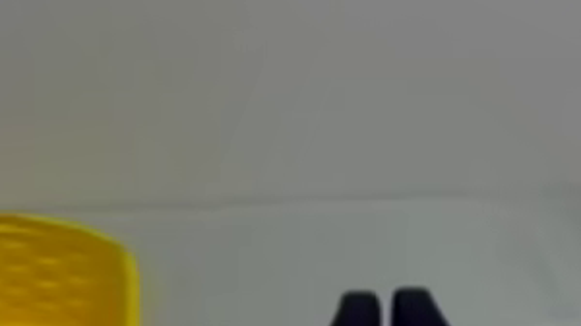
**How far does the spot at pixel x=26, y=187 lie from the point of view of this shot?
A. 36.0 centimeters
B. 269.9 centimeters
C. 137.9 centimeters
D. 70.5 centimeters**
D.

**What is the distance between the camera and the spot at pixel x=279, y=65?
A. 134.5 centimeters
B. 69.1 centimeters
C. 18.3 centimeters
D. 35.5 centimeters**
B.

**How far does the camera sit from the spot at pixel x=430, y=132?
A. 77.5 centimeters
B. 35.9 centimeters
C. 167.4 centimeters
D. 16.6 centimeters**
A.

